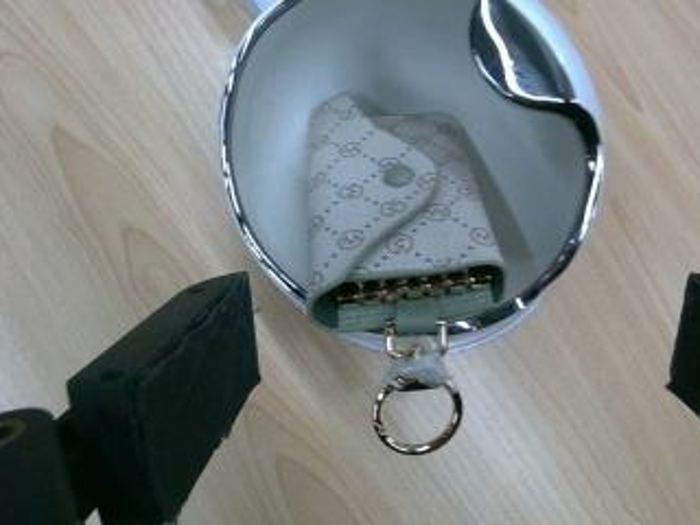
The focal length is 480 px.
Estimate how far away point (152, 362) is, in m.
0.06
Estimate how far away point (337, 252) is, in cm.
14.4
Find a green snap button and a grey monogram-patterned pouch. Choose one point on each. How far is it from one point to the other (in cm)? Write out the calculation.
Green snap button: at (399, 173), depth ≈ 16.4 cm
Grey monogram-patterned pouch: at (405, 257), depth ≈ 14.7 cm
Difference in the image plane ≈ 2.9 cm
Depth difference = 16.4 − 14.7 = 1.7 cm
Total distance = √(difference in the image plane² + depth difference²) = √(2.9² + 1.7²) = 3.4 cm
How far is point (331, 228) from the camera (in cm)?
15.2
